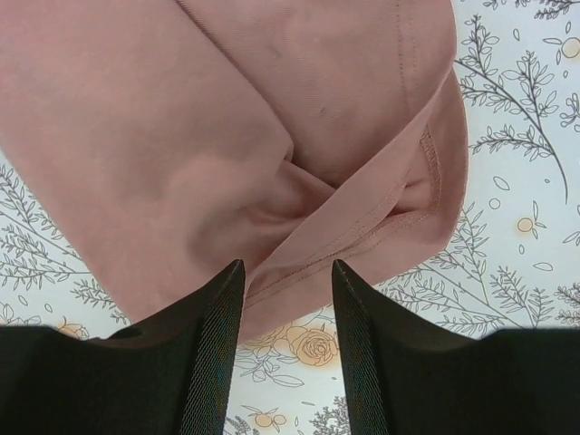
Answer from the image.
the pink cloth at column 285, row 136 from gripper fingertips	5.7 centimeters
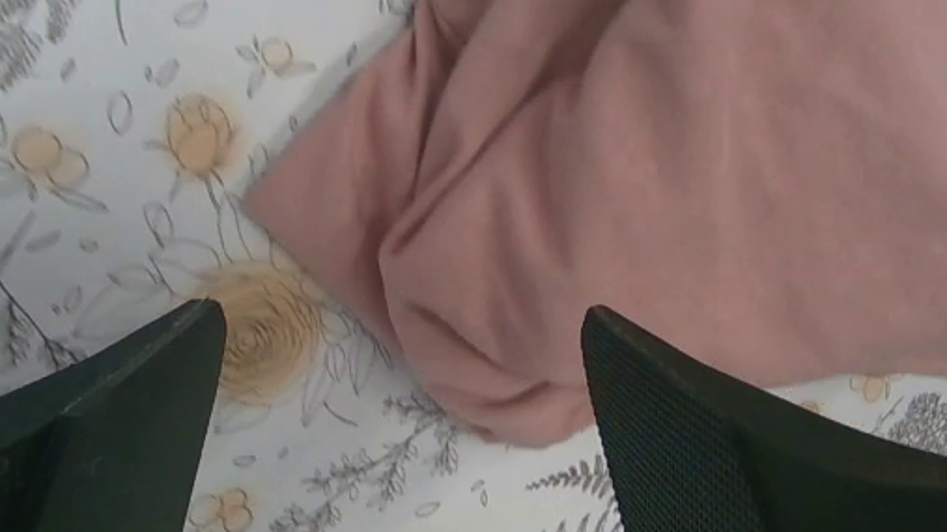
the pink cloth at column 706, row 107 from gripper fingertips	8.0 centimeters
